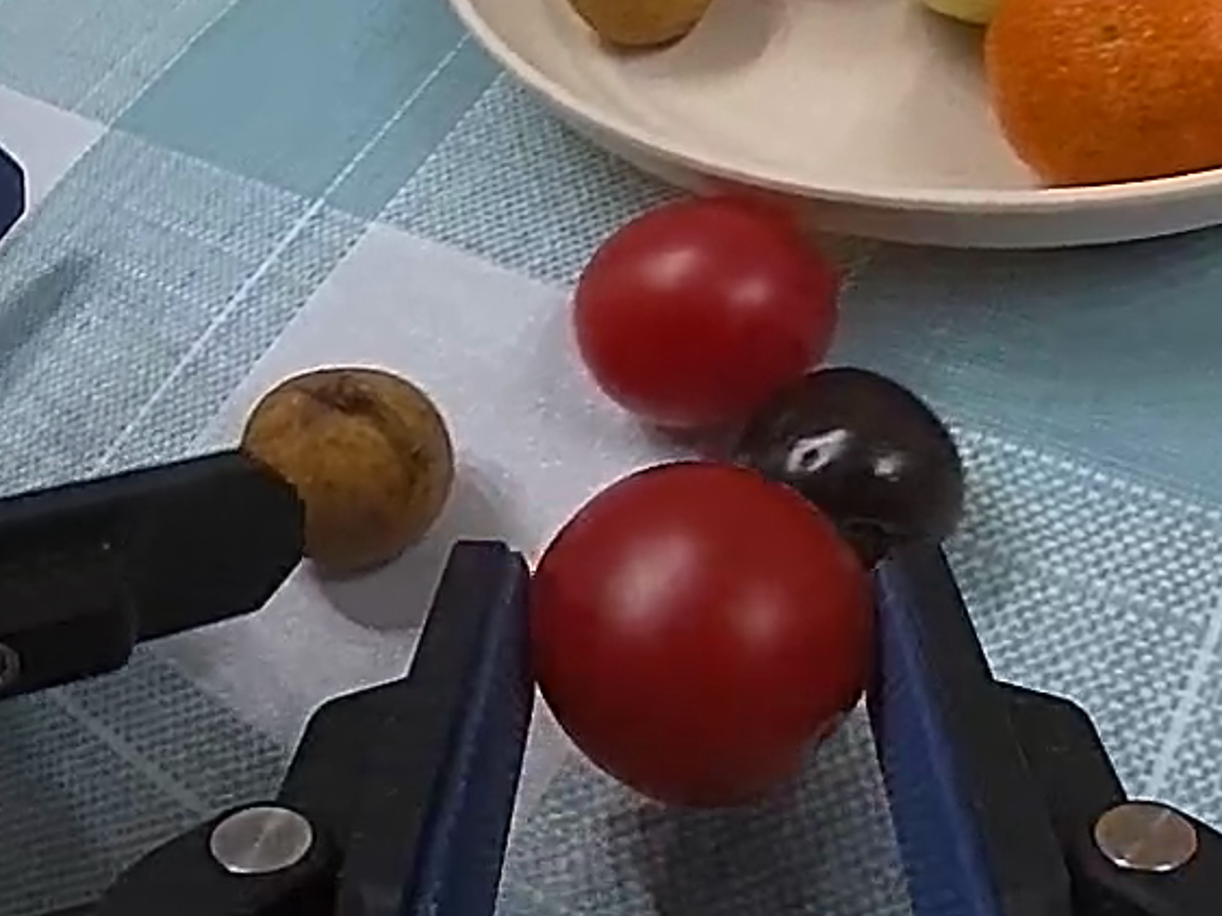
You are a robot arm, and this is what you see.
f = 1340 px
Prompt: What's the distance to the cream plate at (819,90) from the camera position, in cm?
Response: ~20.5 cm

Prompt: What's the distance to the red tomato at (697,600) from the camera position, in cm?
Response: ~10.8 cm

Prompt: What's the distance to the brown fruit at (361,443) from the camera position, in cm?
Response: ~15.3 cm

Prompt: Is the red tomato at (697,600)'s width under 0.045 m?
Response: yep

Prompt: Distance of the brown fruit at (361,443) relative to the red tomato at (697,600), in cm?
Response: ~6.0 cm

